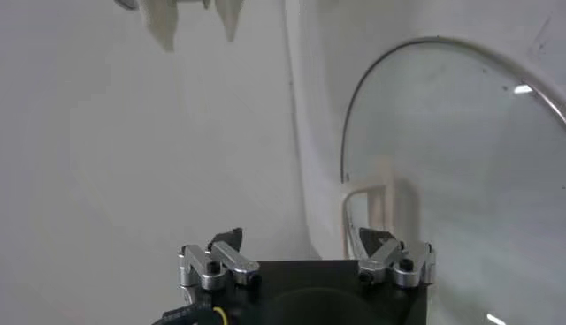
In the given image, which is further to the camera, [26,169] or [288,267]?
[26,169]

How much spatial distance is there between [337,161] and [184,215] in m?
0.35

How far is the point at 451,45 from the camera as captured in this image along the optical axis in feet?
0.62

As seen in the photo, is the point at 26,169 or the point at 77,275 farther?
the point at 77,275

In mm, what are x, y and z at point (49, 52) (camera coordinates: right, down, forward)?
(-405, -192, 491)

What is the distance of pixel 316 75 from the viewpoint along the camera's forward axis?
44.2 centimetres

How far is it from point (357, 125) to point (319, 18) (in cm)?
16.8

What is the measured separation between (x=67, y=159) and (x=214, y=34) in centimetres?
35.6

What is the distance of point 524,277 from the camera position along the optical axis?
0.544 feet

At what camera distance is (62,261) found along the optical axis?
555 mm

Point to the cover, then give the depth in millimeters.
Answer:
(461, 177), 199 millimeters

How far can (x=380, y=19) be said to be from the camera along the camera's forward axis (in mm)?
257

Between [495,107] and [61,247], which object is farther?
[61,247]

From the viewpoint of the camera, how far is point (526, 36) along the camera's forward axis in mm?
144

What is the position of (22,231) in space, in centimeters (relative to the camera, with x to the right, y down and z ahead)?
(-48.6, 12.3, 53.1)

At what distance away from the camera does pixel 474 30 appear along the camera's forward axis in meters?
0.17

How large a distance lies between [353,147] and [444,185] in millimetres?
147

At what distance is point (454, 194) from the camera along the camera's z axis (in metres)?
0.21
